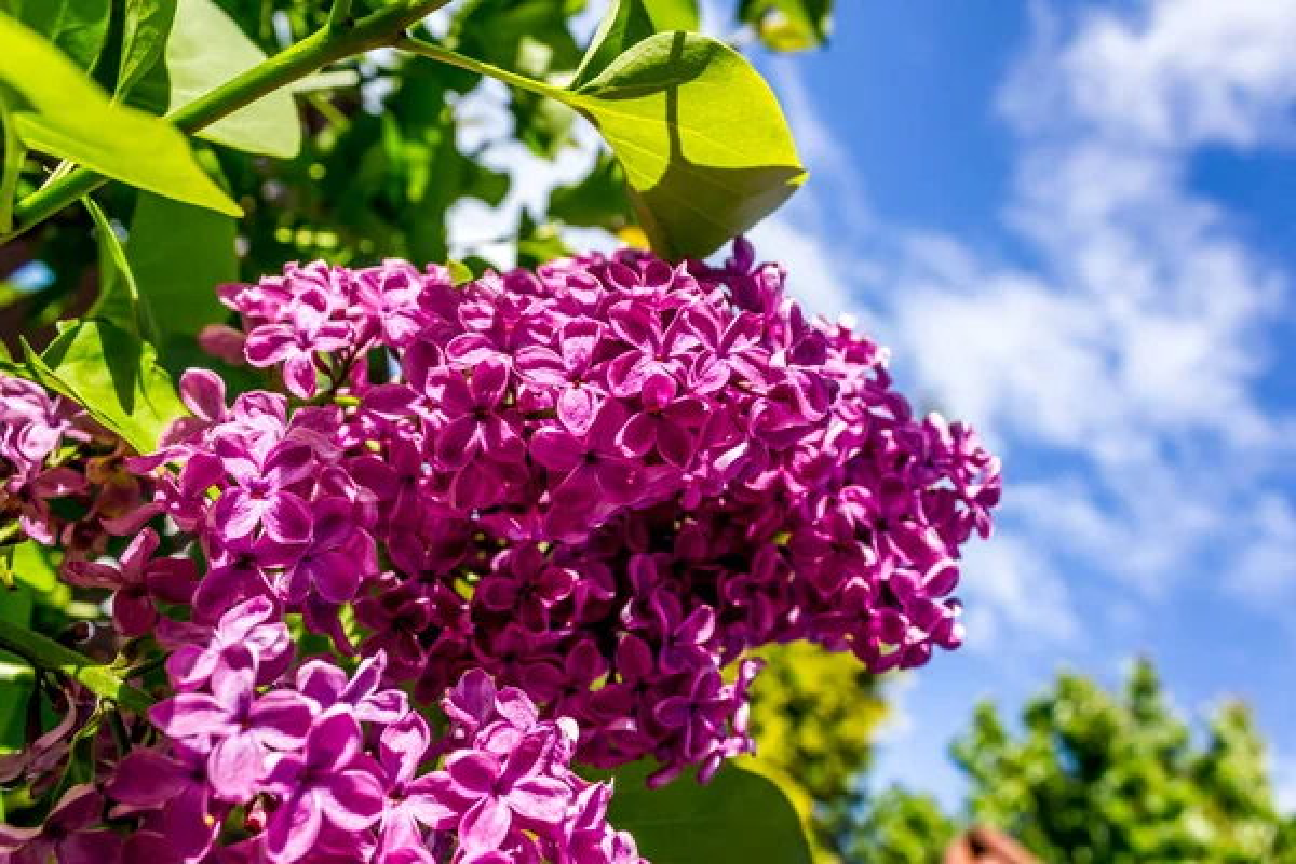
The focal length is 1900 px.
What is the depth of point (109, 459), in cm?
34.3
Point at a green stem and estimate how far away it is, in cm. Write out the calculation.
Position in the image: (480, 68)
Edges: (396, 42), (567, 96)
Size in pixels = √((567 − 396)² + (96 − 42)²) = 179 px
True size ≈ 3.1 cm
Distance = focal length × true size / size in pixels = 1900 × 3.1 / 179 = 32.9 cm
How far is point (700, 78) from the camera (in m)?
0.35
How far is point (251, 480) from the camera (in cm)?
30.6
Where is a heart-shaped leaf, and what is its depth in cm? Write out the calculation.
Position in the image: (694, 139)
Edges: (629, 50), (752, 225)
Size in pixels = √((752 − 629)² + (225 − 50)²) = 214 px
True size ≈ 4.0 cm
Distance = focal length × true size / size in pixels = 1900 × 4.0 / 214 = 35.5 cm
